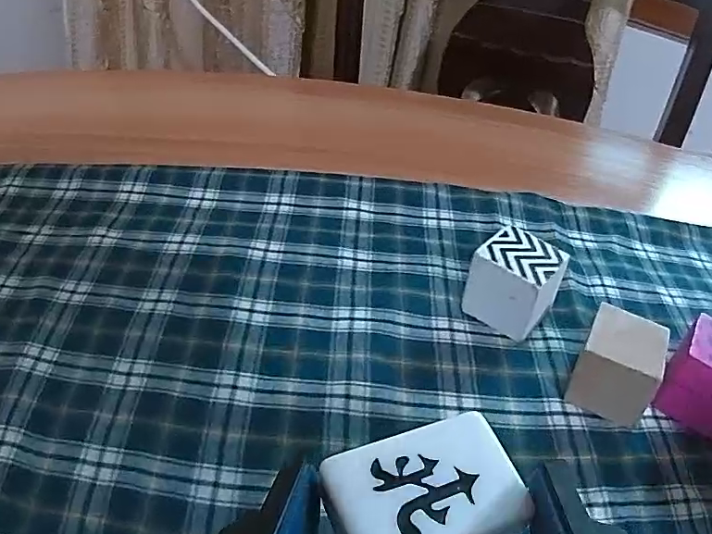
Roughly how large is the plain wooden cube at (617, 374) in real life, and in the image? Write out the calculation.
True size ~ 4.0 cm
Endpoints: (600, 416), (641, 317)
Size in pixels = sqrt((641 - 600)**2 + (416 - 317)**2) = 107 px
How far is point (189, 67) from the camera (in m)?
0.634
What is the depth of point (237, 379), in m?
0.192
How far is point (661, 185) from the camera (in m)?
0.374
